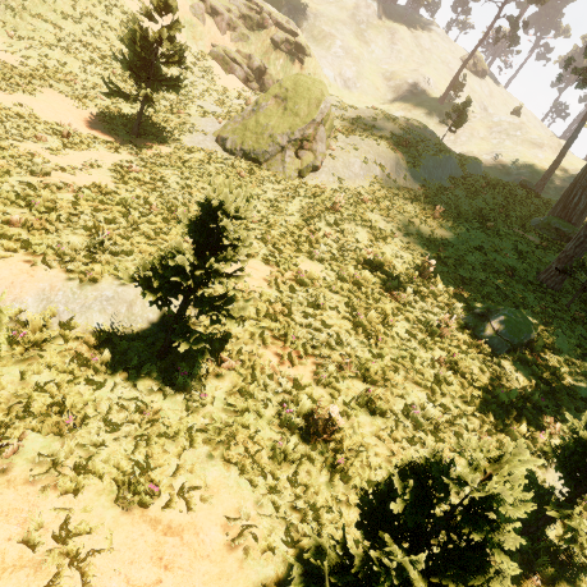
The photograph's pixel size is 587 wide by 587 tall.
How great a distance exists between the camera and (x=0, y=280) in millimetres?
8058

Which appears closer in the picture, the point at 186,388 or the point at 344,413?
the point at 186,388

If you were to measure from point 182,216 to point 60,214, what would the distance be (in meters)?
5.66

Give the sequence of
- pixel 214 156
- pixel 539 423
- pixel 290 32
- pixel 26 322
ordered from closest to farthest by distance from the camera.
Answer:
pixel 26 322 < pixel 539 423 < pixel 214 156 < pixel 290 32

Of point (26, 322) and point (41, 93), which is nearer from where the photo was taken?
point (26, 322)

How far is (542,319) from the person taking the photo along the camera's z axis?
14192 mm

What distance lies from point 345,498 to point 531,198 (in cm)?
2984

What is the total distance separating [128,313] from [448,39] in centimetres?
8426

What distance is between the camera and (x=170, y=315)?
856 centimetres

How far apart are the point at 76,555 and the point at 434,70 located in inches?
2746

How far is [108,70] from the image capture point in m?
23.7

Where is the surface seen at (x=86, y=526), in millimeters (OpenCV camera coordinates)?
(-2544, 2886, 5322)

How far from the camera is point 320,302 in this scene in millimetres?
10649

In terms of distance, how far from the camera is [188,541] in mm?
5535

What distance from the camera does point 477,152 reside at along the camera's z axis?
133 feet

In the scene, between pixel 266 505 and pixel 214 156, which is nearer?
pixel 266 505

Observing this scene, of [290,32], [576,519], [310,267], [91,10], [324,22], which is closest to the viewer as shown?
[576,519]

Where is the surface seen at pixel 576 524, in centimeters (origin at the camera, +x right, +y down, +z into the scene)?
(418, 342, 573)

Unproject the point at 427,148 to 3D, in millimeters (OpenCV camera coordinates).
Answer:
(9051, -9687, 26700)

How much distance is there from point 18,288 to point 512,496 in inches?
337

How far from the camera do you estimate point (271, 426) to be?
7439mm

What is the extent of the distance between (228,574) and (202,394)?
9.23ft

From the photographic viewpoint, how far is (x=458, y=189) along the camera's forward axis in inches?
985
